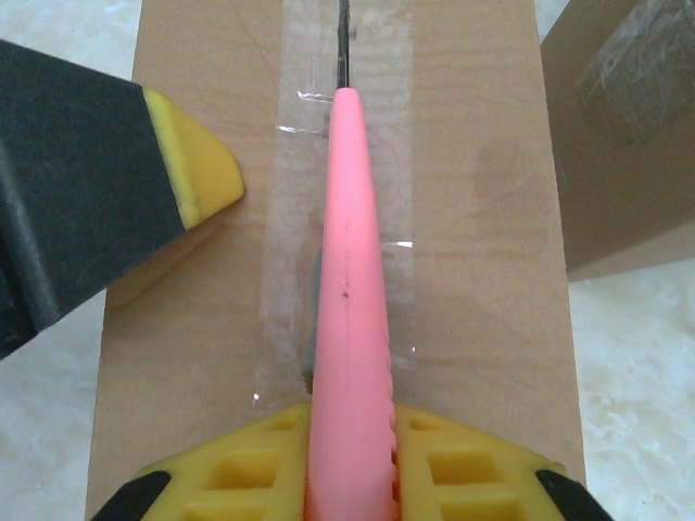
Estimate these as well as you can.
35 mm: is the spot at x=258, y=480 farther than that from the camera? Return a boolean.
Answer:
true
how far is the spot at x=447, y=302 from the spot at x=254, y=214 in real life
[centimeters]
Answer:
6
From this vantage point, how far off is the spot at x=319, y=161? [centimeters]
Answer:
13
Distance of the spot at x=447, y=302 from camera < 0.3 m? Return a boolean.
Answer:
true
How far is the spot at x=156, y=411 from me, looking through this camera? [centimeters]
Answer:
11
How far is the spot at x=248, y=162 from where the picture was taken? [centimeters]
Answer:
13
